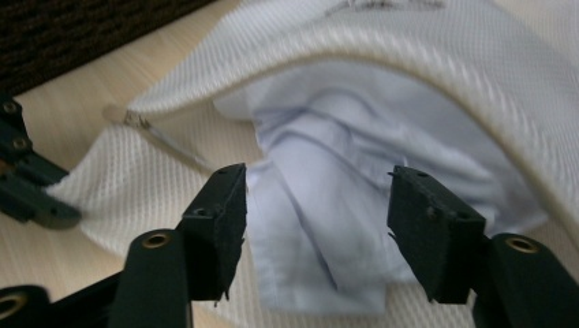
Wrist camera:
Camera-to-surface at (x=148, y=211) range? Use a full sentence.
Answer: The photo places the surface at (x=148, y=211) at a depth of 18.4 centimeters.
Camera-to-surface at (x=82, y=274) range? Use a full sentence.
Answer: The photo places the surface at (x=82, y=274) at a depth of 17.2 centimeters.
Camera-to-surface at (x=459, y=230) range? Use a full sentence.
Answer: The photo places the surface at (x=459, y=230) at a depth of 6.6 centimeters.
Camera-to-surface at (x=83, y=279) range? Use a full sentence.
Answer: The photo places the surface at (x=83, y=279) at a depth of 17.0 centimeters.
Camera-to-surface at (x=144, y=160) range? Use a full sentence.
Answer: The photo places the surface at (x=144, y=160) at a depth of 18.1 centimeters.
Camera-to-surface at (x=83, y=278) range? Use a full sentence.
Answer: The photo places the surface at (x=83, y=278) at a depth of 17.0 centimeters.
What is the direct line distance between the surface at (x=459, y=230) and the surface at (x=83, y=278)? Use a full sentence.
Answer: Between the surface at (x=459, y=230) and the surface at (x=83, y=278), the distance is 19.5 centimeters.
